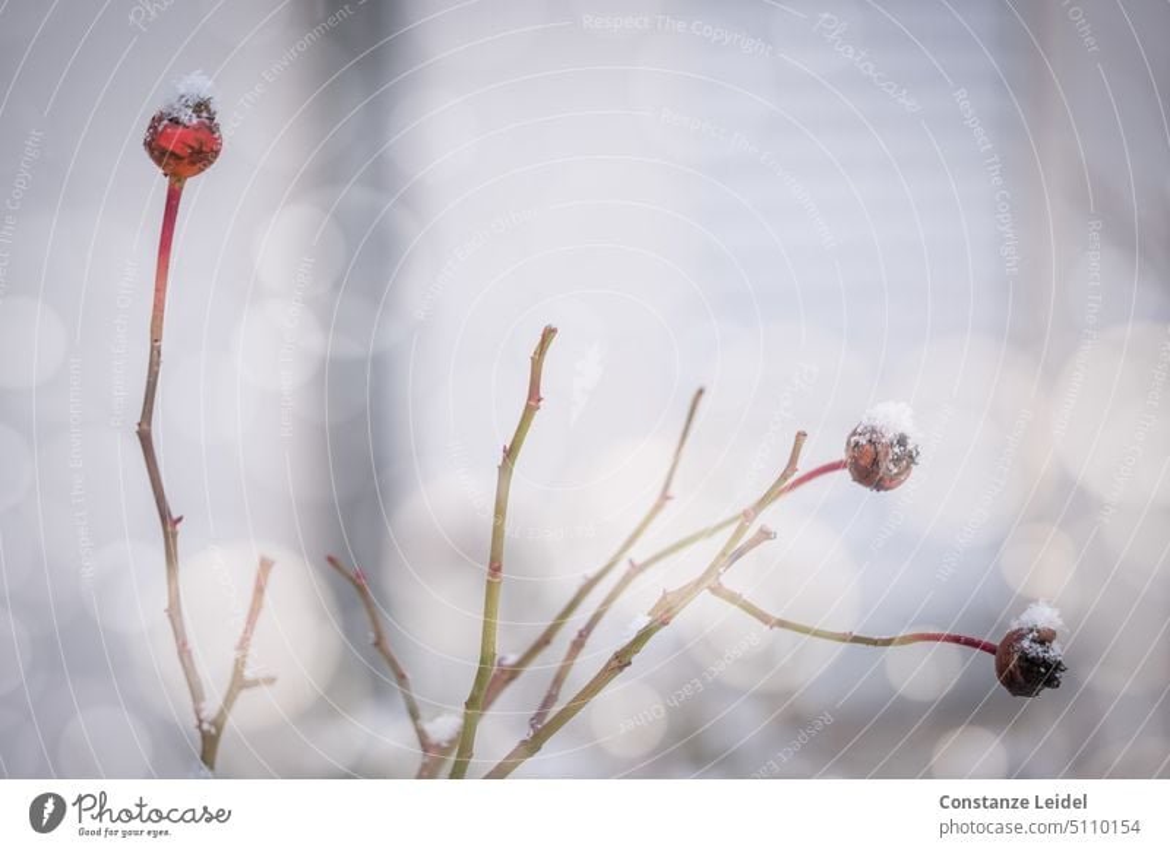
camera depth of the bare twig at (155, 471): 20.6 centimeters
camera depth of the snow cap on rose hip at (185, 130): 19.5 centimeters
